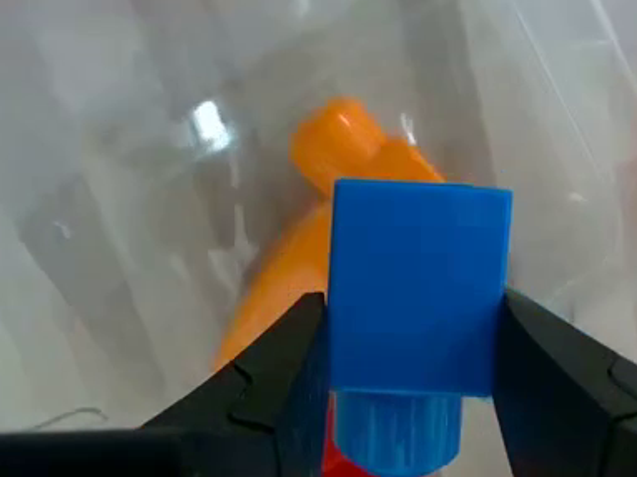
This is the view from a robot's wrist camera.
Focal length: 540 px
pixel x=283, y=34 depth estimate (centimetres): 17.3
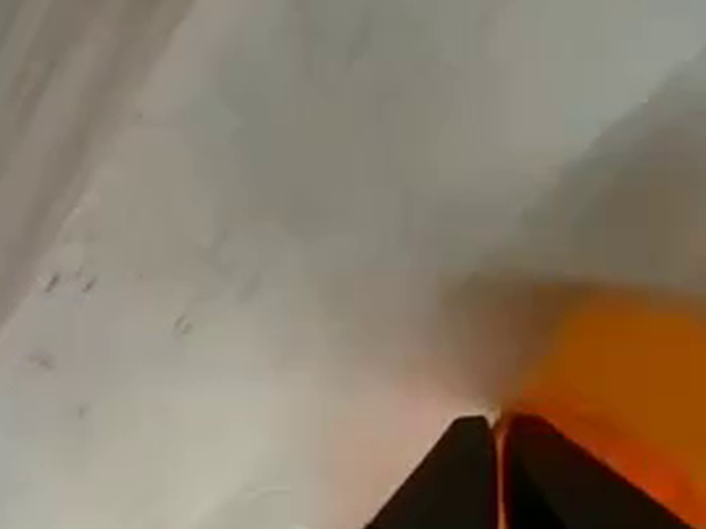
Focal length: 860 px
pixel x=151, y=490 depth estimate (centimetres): 14.3
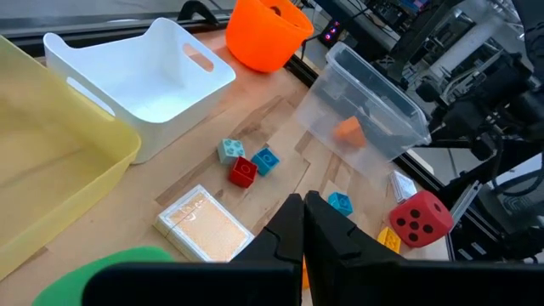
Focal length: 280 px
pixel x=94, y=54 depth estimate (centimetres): 32.0
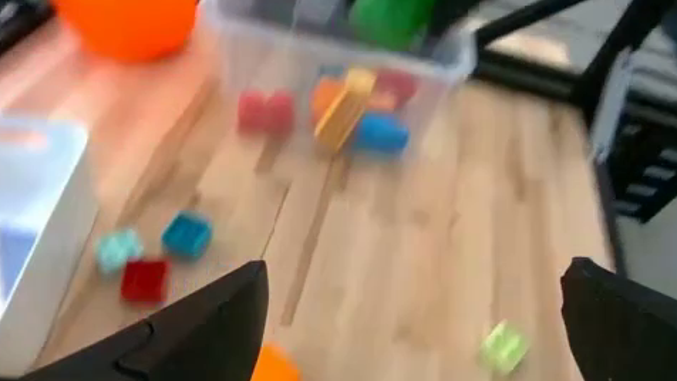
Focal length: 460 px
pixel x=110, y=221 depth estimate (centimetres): 43.3
